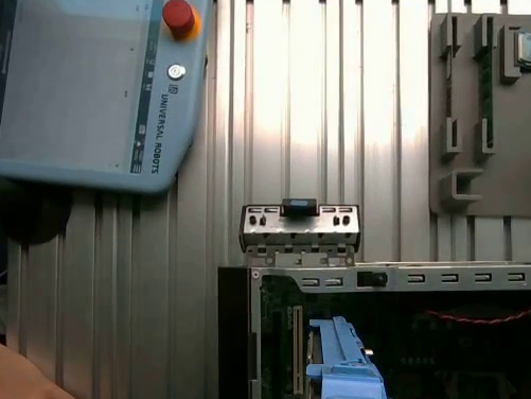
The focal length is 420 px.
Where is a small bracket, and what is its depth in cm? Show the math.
Pixel: (456, 194)
Edge pixels: (461, 169), (461, 208)
Size in pixels = 208 - 169 = 39 px
Physical size ≈ 4.0 cm
Depth = focal length × physical size / size in pixels = 420 × 4.0 / 39 = 43.1 cm
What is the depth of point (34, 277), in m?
0.442
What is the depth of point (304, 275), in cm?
27.2
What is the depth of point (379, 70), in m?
0.451
